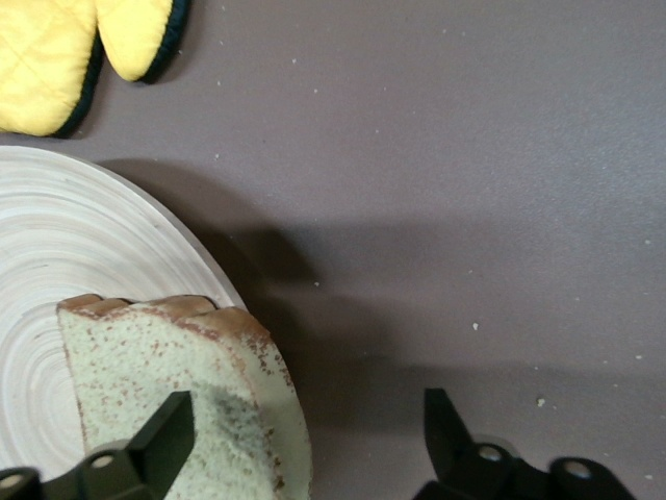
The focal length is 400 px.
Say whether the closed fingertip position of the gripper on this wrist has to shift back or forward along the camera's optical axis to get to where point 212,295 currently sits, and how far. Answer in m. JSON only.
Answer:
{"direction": "forward", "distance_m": 0.021}

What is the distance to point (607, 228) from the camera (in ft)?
0.537

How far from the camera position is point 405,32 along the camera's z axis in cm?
18.1

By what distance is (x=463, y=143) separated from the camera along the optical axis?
0.581 feet

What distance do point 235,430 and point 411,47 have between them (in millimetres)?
179

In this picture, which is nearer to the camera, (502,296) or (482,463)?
(482,463)

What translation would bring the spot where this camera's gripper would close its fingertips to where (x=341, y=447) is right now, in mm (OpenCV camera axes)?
(14, 40, 41)

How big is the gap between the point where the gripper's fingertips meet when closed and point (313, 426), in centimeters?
5.5

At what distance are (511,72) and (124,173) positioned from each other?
209 millimetres

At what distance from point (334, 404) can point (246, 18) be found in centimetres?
20.1

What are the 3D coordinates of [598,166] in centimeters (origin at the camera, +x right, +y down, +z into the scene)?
(10.7, -3.5, 16.3)

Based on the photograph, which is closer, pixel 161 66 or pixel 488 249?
pixel 488 249

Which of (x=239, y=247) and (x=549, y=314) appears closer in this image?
(x=549, y=314)

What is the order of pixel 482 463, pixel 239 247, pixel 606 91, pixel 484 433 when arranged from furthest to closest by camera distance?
pixel 239 247 → pixel 484 433 → pixel 606 91 → pixel 482 463

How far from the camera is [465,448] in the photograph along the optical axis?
11.1 centimetres

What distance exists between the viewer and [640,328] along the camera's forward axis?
16.3 cm

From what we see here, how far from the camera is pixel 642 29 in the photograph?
15.5 cm

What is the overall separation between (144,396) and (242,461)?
5.5 cm

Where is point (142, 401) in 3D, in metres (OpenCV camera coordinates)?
(-0.086, 0.066, 0.177)

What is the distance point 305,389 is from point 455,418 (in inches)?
3.96

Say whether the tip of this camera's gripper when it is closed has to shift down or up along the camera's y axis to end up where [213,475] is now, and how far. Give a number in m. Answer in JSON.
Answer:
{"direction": "down", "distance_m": 0.034}

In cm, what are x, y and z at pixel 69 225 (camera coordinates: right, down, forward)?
(-14.6, -1.4, 21.9)

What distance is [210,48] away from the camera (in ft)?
0.686

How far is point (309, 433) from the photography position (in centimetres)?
21.0

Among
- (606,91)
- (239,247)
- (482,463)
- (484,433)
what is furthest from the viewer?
(239,247)

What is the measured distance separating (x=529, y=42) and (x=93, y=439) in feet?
0.887

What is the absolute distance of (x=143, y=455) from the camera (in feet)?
0.372
